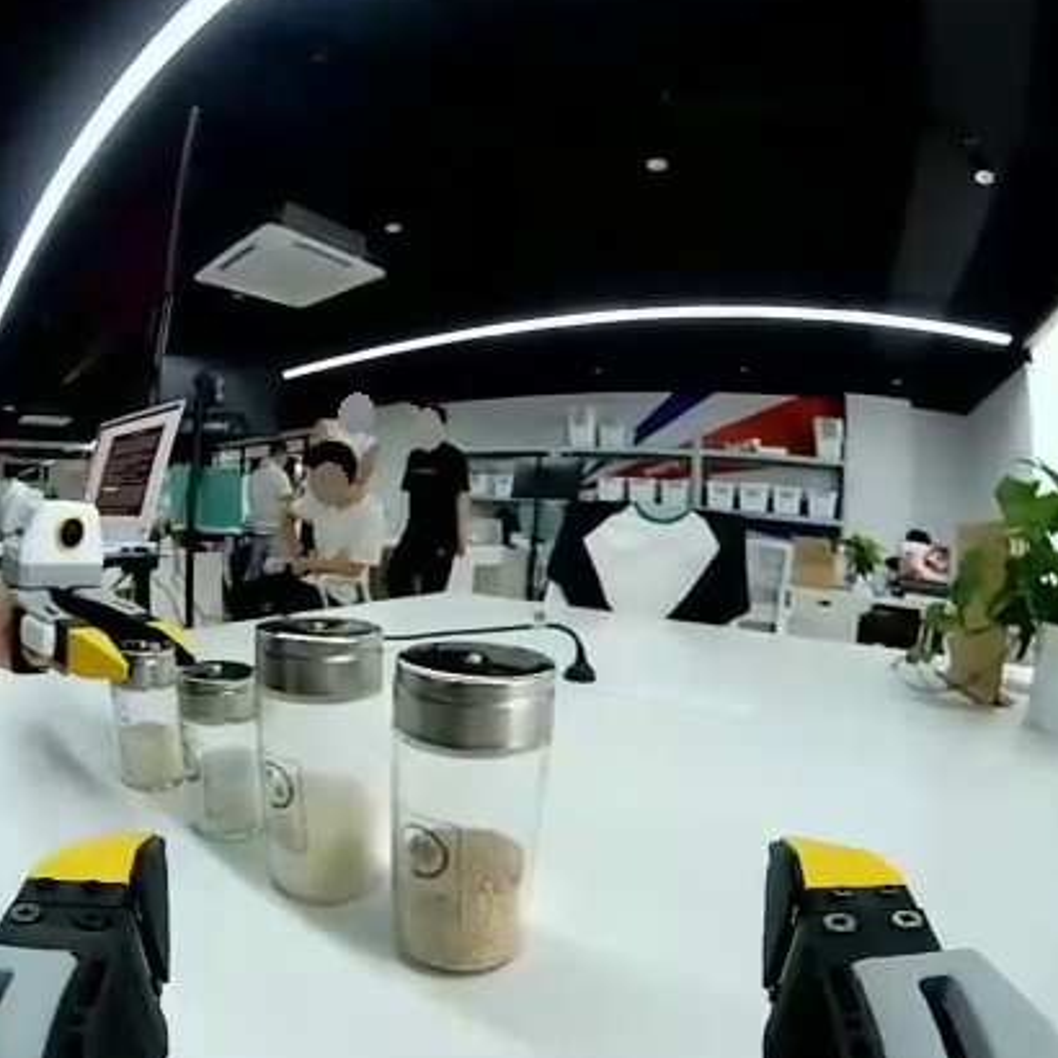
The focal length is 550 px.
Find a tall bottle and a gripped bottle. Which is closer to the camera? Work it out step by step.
Tall bottle: at (468, 803), depth ≈ 16.0 cm
Gripped bottle: at (145, 713), depth ≈ 27.8 cm
Comparison: 16.0 < 27.8
Answer: tall bottle
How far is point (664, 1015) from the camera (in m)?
0.14
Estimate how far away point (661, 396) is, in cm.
475.8
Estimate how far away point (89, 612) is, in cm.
32.0
